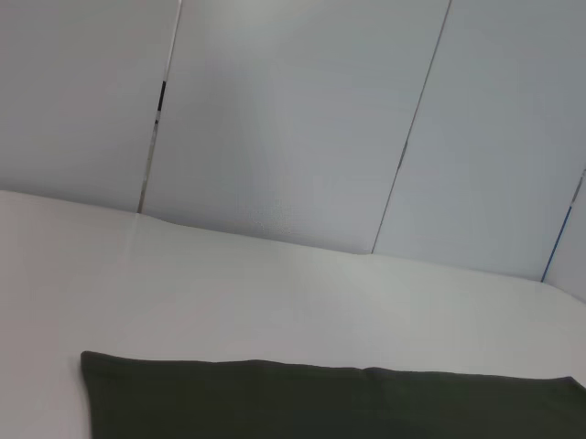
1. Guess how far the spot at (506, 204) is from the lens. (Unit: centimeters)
It's 102.4 centimeters away.
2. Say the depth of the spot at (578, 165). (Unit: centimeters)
I'd say 105.0 centimeters.
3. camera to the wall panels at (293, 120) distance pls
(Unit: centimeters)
The camera is 85.8 centimeters from the wall panels at (293, 120).
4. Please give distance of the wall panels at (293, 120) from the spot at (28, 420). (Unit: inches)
Around 23.7 inches, point to point.
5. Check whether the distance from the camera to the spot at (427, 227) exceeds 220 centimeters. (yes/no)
No
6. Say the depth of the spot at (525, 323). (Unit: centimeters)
The camera is 81.5 centimeters from the spot at (525, 323).
